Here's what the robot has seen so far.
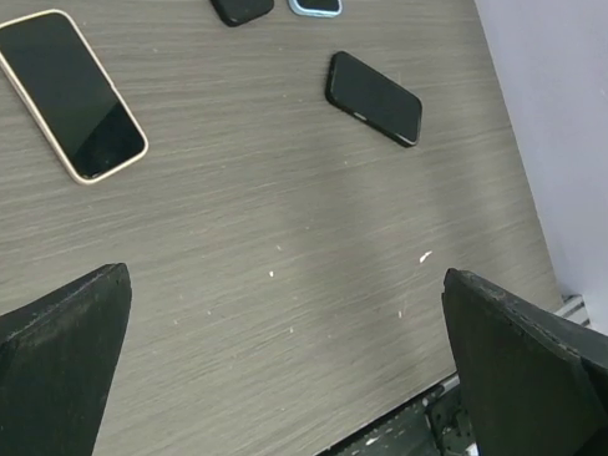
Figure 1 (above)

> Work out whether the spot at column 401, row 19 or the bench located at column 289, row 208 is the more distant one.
spot at column 401, row 19
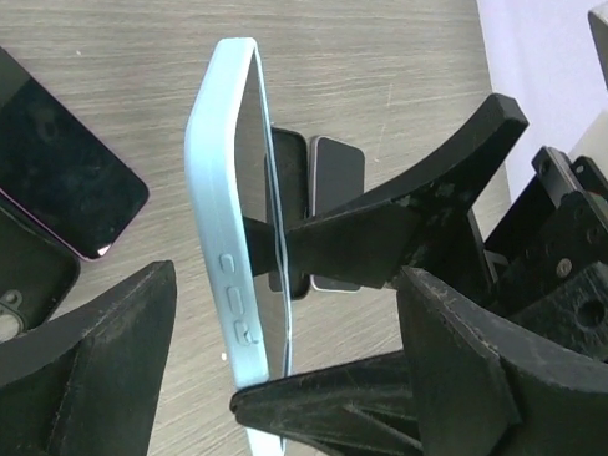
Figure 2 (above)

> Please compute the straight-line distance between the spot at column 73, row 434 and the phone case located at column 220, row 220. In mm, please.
63
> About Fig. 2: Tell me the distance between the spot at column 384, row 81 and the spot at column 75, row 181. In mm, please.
368
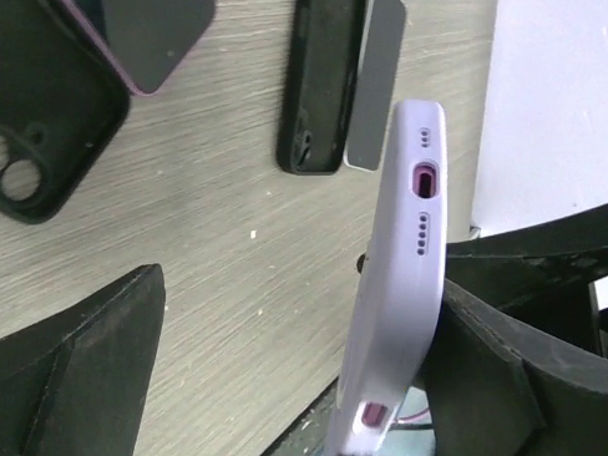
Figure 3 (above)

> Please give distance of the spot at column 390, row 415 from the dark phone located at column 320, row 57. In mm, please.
282
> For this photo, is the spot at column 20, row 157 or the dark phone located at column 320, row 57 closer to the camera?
spot at column 20, row 157
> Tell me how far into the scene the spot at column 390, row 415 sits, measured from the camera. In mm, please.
139
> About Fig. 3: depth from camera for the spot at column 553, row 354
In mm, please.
83
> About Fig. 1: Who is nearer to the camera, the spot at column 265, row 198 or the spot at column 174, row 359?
spot at column 174, row 359
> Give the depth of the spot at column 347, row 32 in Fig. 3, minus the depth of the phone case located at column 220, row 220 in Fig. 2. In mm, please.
259
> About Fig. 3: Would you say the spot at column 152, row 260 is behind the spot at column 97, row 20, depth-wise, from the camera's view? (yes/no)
yes
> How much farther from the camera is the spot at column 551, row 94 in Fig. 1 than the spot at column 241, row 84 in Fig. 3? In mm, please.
532
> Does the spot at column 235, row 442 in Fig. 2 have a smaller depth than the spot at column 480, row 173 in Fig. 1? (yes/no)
yes
